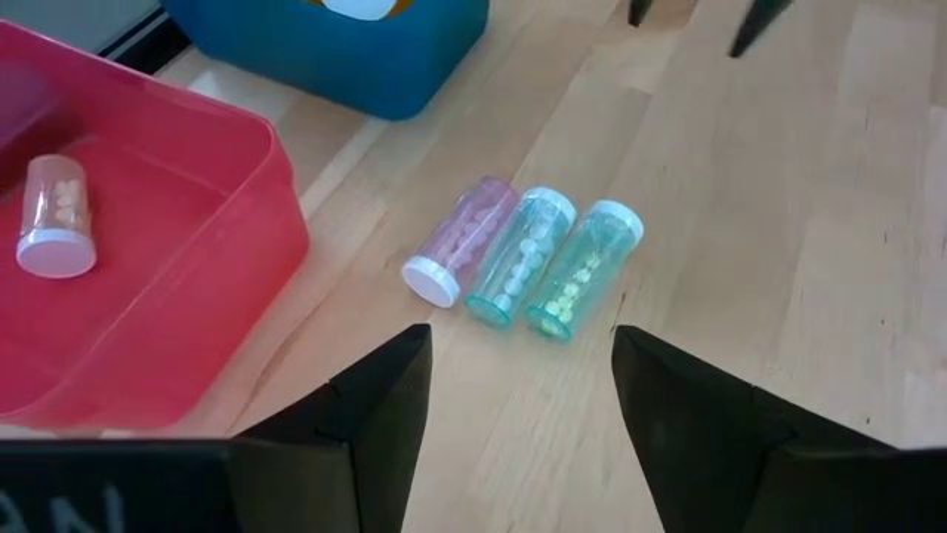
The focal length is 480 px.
Input: To line the hand up with the pink bottle at x=56, y=221, how far left or right, and how far up or down?
Output: left 20.5 centimetres; up 0.3 centimetres
Input: How far is the pink bottle at x=56, y=221 beyond where the jaws currently end, along the gripper axis?
Output: about 11.7 centimetres
